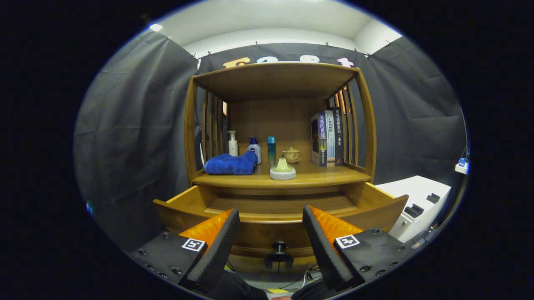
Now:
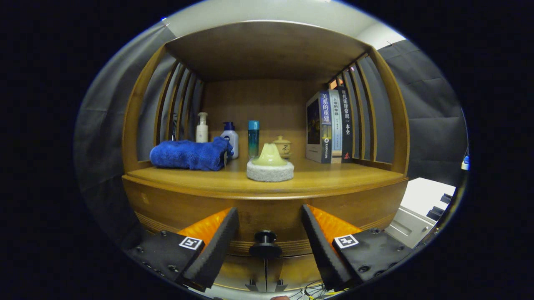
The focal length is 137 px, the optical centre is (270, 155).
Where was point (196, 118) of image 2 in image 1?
[226, 134]
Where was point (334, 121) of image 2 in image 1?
[329, 136]
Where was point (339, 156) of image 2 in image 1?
[333, 161]
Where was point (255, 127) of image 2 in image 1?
[273, 141]
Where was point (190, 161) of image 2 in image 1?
[234, 170]
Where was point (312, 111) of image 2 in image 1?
[314, 126]
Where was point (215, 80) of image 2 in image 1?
[237, 101]
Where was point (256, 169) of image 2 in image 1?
[275, 174]
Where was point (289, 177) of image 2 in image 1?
[293, 178]
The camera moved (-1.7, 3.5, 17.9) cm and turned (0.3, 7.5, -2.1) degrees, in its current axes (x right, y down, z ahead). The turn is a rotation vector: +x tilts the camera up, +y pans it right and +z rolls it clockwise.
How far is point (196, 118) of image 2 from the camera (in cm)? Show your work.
Same point in image 1: (226, 134)
Lens distortion: too large to triangulate
Estimated depth ≈ 45.8 cm
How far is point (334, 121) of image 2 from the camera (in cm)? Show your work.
Same point in image 1: (329, 136)
Lens distortion: too large to triangulate
Estimated depth ≈ 35.3 cm
